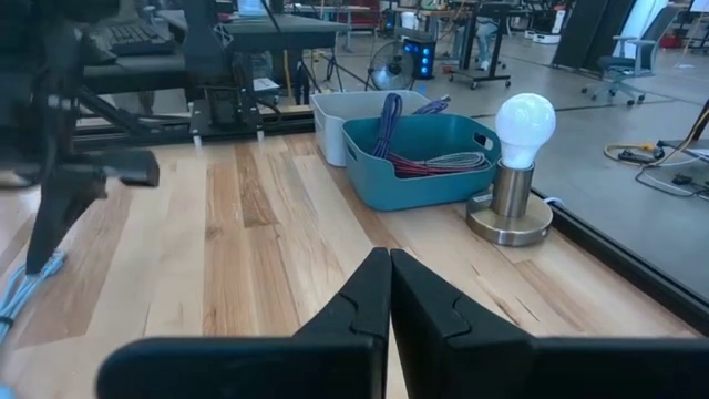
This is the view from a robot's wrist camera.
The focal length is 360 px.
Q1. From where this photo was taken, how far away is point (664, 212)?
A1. About 219.6 centimeters.

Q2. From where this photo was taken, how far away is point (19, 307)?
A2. About 30.3 centimeters.

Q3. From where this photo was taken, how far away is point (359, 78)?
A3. About 382.9 centimeters.

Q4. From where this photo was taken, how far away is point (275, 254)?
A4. About 37.7 centimeters.

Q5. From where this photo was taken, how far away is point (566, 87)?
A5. About 475.3 centimeters.

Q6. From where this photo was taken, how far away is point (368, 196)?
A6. About 44.8 centimeters.

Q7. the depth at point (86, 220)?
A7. About 41.8 centimeters.

